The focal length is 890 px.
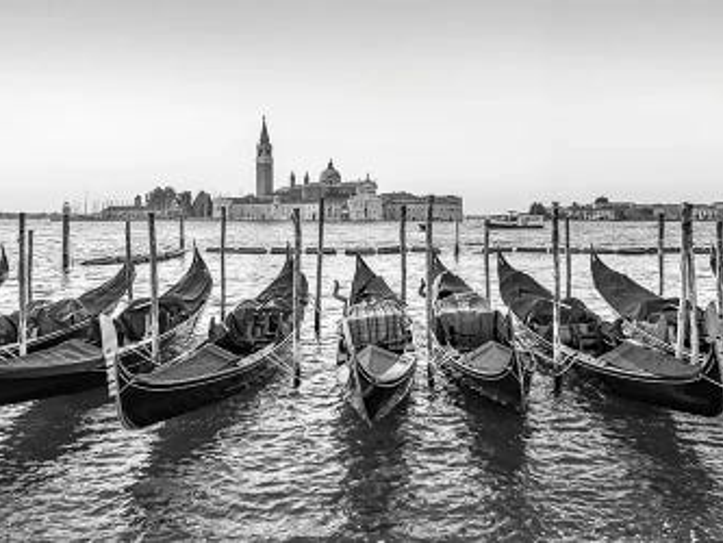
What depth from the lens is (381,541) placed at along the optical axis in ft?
18.2

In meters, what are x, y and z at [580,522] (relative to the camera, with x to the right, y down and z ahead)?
(1.44, 1.65, 5.90)

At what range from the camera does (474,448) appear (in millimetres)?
7520

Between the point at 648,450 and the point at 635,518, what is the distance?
162cm

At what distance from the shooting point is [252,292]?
24249 millimetres

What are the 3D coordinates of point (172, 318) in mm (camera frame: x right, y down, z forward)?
(-2667, 659, 12511)

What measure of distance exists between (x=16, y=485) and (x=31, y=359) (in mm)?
2409

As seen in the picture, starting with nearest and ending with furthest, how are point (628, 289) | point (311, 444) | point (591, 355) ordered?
point (311, 444)
point (591, 355)
point (628, 289)

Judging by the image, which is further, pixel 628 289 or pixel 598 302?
pixel 598 302

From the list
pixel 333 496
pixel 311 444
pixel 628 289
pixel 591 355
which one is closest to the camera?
pixel 333 496

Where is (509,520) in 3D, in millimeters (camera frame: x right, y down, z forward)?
(974, 1646, 5927)

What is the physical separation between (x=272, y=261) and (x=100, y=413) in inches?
1233

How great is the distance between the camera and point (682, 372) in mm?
7656

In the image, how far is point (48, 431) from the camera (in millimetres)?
7967

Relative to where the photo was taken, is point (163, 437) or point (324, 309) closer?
point (163, 437)

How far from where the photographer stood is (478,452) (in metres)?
7.41

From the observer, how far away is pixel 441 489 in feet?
21.3

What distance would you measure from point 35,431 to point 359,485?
3225 mm

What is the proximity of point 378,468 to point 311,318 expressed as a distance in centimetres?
953

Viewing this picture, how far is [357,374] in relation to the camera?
7692 mm

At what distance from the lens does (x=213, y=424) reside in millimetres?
8220

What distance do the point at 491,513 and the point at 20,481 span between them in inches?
137

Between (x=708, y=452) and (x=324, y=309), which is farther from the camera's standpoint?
(x=324, y=309)
